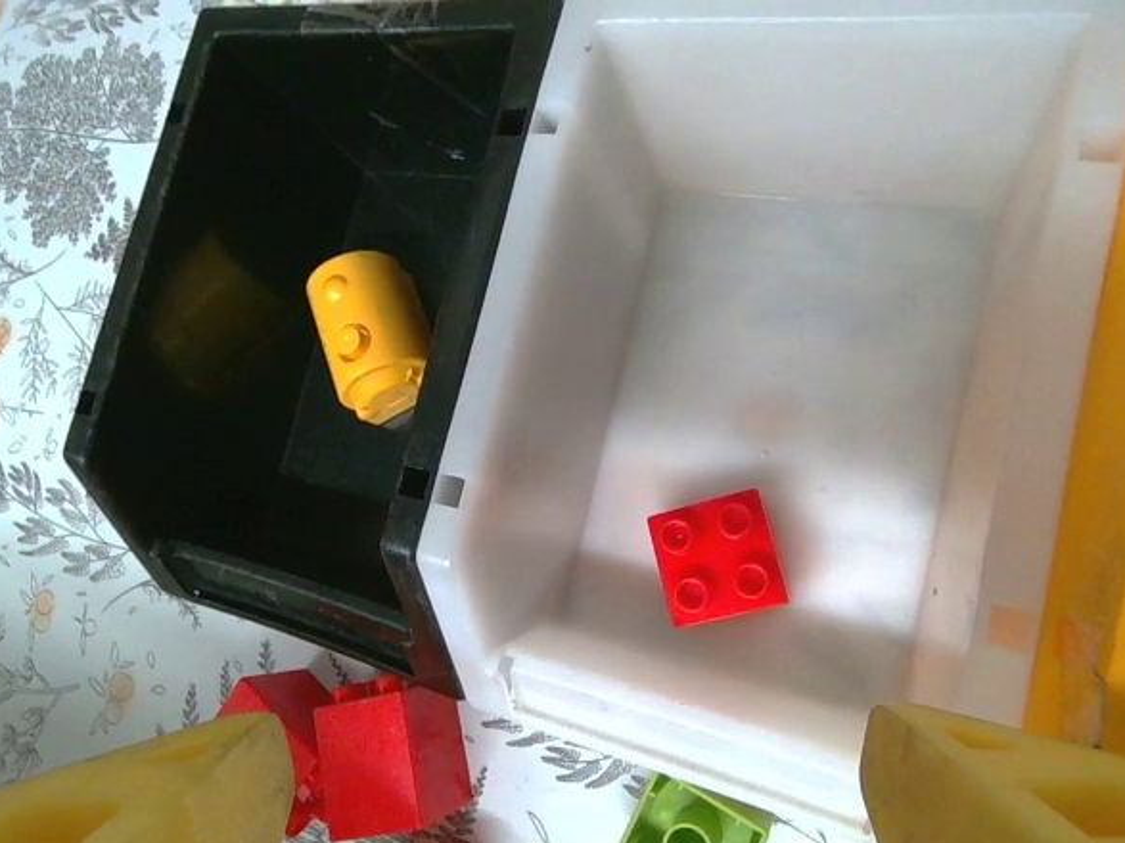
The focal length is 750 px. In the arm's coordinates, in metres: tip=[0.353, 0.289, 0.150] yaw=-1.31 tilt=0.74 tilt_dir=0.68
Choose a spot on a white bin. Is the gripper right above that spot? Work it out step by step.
White bin: at (805, 234)
Where the gripper would land: (710, 687)
Gap right in the picture: about 0.032 m
Gap up in the picture: about 0.129 m
Picture right, in the arm's axes = (cos(yaw), sin(yaw)) = (cos(-1.31), sin(-1.31)) = (0.258, -0.966)
Picture up, in the arm's axes = (-sin(yaw), cos(yaw)) = (0.966, 0.258)
Move = gap right * picture right + gap up * picture up = 0.032 * (0.258, -0.966) + 0.129 * (0.966, 0.258) = (0.133, 0.002) m
Target = tip + move = (0.353, 0.289) + (0.133, 0.002) = (0.486, 0.291) m
Length of the move = sqrt(0.133^2 + 0.002^2) = 0.133 m
Lined up (within 0.02 m)? 0.133 >= 0.02, so no
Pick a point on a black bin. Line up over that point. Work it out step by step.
Black bin: at (328, 133)
Where the gripper would land: (710, 687)
Gap right in the picture: about -0.121 m
Gap up in the picture: about 0.186 m
Picture right, in the arm's axes = (cos(yaw), sin(yaw)) = (cos(-1.31), sin(-1.31)) = (0.258, -0.966)
Picture up, in the arm's axes = (-sin(yaw), cos(yaw)) = (0.966, 0.258)
Move = gap right * picture right + gap up * picture up = -0.121 * (0.258, -0.966) + 0.186 * (0.966, 0.258) = (0.148, 0.165) m
Target = tip + move = (0.353, 0.289) + (0.148, 0.165) = (0.501, 0.454) m
Length of the move = sqrt(0.148^2 + 0.165^2) = 0.222 m
Lined up to begin with (within 0.02 m)? 0.222 >= 0.02, so no
